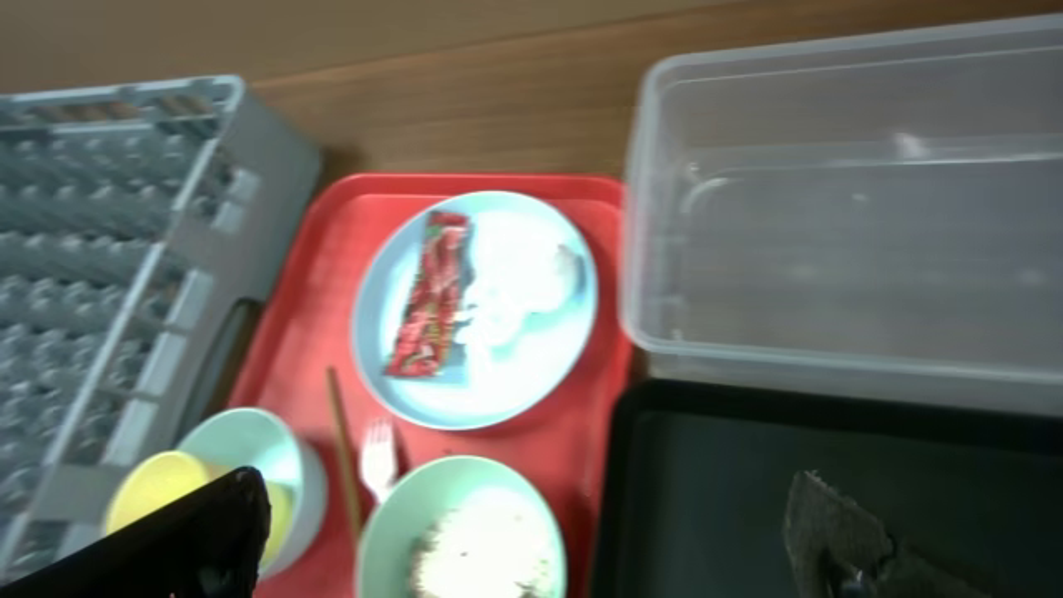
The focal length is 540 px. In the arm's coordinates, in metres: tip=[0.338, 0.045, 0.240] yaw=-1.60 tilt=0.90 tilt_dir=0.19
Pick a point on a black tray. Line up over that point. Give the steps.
Black tray: pixel (950, 470)
Where the gripper would land: (638, 535)
Offset right in the image ≈ 0.166 m
Offset up in the image ≈ 0.031 m
Image right, in the arm's axes = (cos(yaw), sin(yaw)) = (cos(-1.60), sin(-1.60)) = (-0.029, -1.000)
Image up, in the arm's axes = (-sin(yaw), cos(yaw)) = (1.000, -0.029)
Move = offset right × image right + offset up × image up = 0.166 × (-0.029, -1.000) + 0.031 × (1.000, -0.029) = (0.026, -0.167) m
Target = tip + move = (0.338, 0.045) + (0.026, -0.167) = (0.364, -0.122) m
Distance to move = √(0.026² + (-0.167)²) = 0.169 m
Lined up before the move (within 0.02 m)? 0.169 ≥ 0.02, so no
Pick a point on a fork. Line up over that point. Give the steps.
Fork: pixel (377, 467)
Where the gripper would land: (638, 535)
Offset right in the image ≈ -0.170 m
Offset up in the image ≈ 0.042 m
Image right, in the arm's axes = (cos(yaw), sin(yaw)) = (cos(-1.60), sin(-1.60)) = (-0.029, -1.000)
Image up, in the arm's axes = (-sin(yaw), cos(yaw)) = (1.000, -0.029)
Move = offset right × image right + offset up × image up = -0.170 × (-0.029, -1.000) + 0.042 × (1.000, -0.029) = (0.047, 0.169) m
Target = tip + move = (0.338, 0.045) + (0.047, 0.169) = (0.385, 0.214) m
Distance to move = √(0.047² + 0.169²) = 0.175 m
Lined up before the move (within 0.02 m)? 0.175 ≥ 0.02, so no
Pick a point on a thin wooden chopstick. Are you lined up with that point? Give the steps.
Thin wooden chopstick: pixel (341, 434)
Where the gripper would land: (638, 535)
Offset right in the image ≈ -0.205 m
Offset up in the image ≈ 0.067 m
Image right, in the arm's axes = (cos(yaw), sin(yaw)) = (cos(-1.60), sin(-1.60)) = (-0.029, -1.000)
Image up, in the arm's axes = (-sin(yaw), cos(yaw)) = (1.000, -0.029)
Move = offset right × image right + offset up × image up = -0.205 × (-0.029, -1.000) + 0.067 × (1.000, -0.029) = (0.073, 0.203) m
Target = tip + move = (0.338, 0.045) + (0.073, 0.203) = (0.411, 0.248) m
Distance to move = √(0.073² + 0.203²) = 0.216 m
Lined up (within 0.02 m)? 0.216 ≥ 0.02, so no
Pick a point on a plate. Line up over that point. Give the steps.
Plate: pixel (449, 401)
Where the gripper would land: (638, 535)
Offset right in the image ≈ -0.123 m
Offset up in the image ≈ 0.086 m
Image right, in the arm's axes = (cos(yaw), sin(yaw)) = (cos(-1.60), sin(-1.60)) = (-0.029, -1.000)
Image up, in the arm's axes = (-sin(yaw), cos(yaw)) = (1.000, -0.029)
Move = offset right × image right + offset up × image up = -0.123 × (-0.029, -1.000) + 0.086 × (1.000, -0.029) = (0.090, 0.121) m
Target = tip + move = (0.338, 0.045) + (0.090, 0.121) = (0.428, 0.166) m
Distance to move = √(0.090² + 0.121²) = 0.151 m
Lined up before the move (within 0.02 m)? 0.151 ≥ 0.02, so no
